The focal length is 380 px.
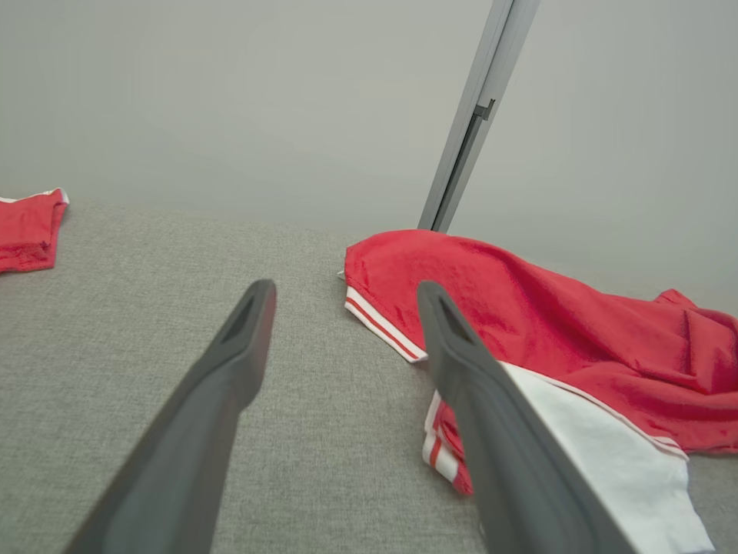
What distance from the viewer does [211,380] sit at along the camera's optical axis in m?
0.07

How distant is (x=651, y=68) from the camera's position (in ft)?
2.06

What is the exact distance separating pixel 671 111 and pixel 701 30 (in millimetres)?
132

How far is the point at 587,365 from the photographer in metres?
0.29

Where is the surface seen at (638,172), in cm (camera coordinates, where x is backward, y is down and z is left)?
(-73.2, -20.3, -52.4)

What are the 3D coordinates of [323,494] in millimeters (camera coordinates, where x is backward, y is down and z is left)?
(-178, 101, 21)

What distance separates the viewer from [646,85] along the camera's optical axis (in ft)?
2.10

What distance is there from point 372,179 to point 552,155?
0.34 meters

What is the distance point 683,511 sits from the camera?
200 mm

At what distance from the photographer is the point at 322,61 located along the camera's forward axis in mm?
580

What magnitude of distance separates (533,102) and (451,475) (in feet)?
2.15

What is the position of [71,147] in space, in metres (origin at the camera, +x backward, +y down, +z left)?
(-0.610, -0.221, 0.507)

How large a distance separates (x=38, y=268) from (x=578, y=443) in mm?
364

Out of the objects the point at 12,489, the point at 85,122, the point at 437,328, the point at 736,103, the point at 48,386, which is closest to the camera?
the point at 437,328

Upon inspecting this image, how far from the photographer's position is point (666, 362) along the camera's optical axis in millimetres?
288

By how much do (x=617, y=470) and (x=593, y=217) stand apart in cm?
70.1

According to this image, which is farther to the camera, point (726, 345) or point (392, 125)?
point (392, 125)

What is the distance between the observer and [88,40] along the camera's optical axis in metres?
0.53

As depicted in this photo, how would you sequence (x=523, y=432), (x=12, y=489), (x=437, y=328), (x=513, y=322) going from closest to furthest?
(x=523, y=432)
(x=437, y=328)
(x=12, y=489)
(x=513, y=322)

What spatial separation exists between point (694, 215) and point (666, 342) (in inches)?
27.55

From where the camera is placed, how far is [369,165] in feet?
2.22

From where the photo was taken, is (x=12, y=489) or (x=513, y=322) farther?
(x=513, y=322)
